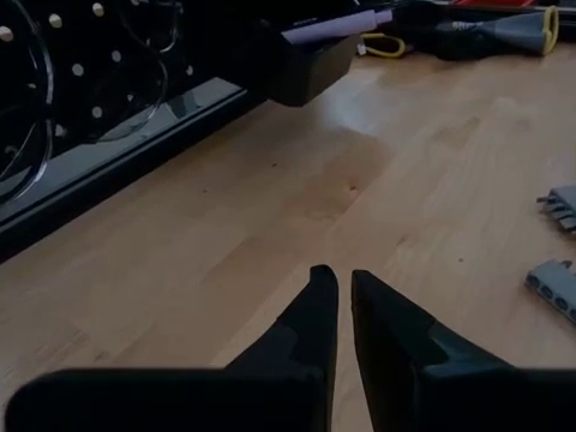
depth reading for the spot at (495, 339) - 18.0 centimetres.
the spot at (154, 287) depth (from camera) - 23.3 centimetres.
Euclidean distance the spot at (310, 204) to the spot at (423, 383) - 22.5 centimetres.
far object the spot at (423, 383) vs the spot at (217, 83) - The spot at (217, 83).
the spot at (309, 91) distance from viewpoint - 26.6 centimetres.
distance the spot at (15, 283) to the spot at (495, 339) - 27.9 centimetres.
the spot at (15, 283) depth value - 24.8 centimetres.
